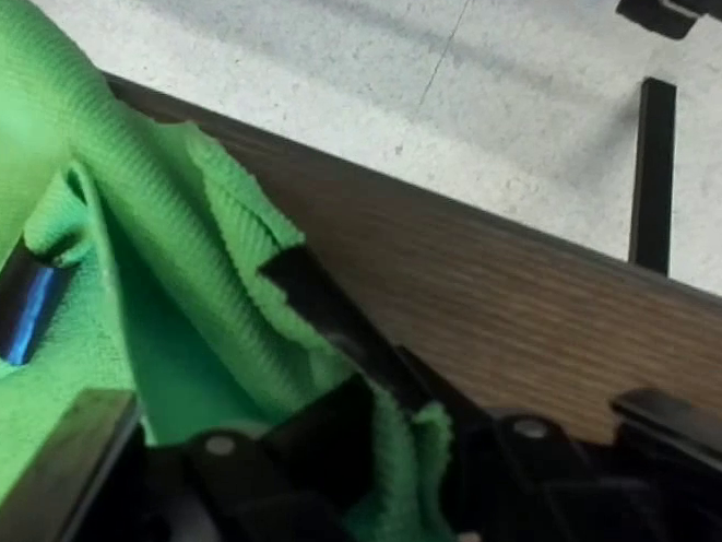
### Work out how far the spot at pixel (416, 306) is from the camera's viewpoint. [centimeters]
23.4 cm.

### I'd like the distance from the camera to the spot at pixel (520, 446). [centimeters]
12.5 cm.

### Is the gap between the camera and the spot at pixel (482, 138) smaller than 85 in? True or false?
True.

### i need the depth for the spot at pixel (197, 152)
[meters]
0.202 m.

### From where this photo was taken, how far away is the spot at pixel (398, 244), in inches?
9.0 in.

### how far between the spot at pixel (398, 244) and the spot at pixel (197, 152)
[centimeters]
6.3 cm.

